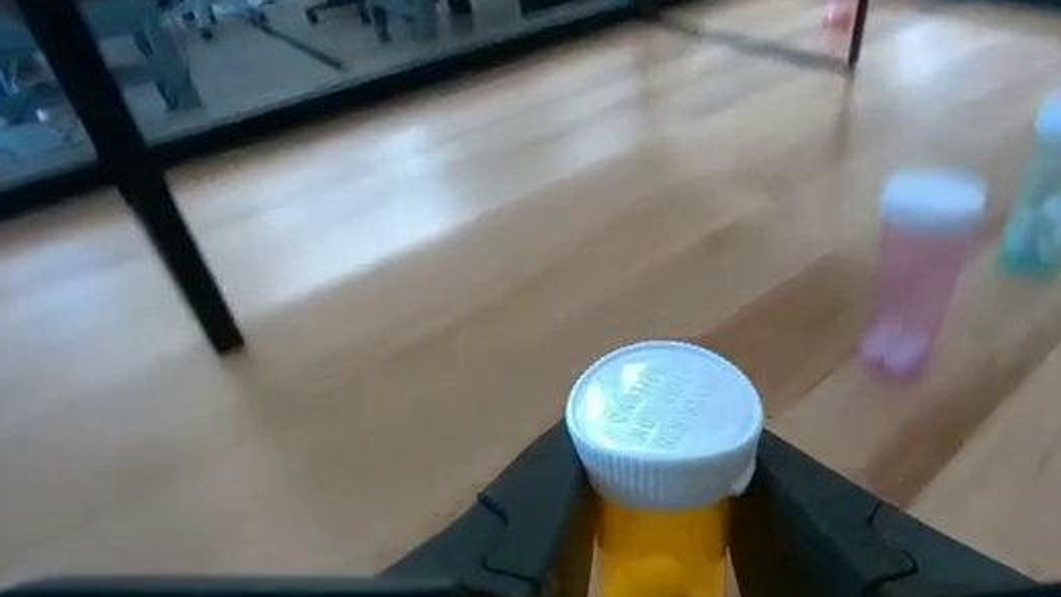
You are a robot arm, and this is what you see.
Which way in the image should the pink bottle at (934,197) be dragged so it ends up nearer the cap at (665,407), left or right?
left
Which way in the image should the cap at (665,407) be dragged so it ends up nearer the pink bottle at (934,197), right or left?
right
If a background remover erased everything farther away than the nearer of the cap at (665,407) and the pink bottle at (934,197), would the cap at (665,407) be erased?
no
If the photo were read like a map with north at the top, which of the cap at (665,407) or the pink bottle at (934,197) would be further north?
the pink bottle
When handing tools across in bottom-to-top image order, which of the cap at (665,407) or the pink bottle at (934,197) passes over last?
the pink bottle
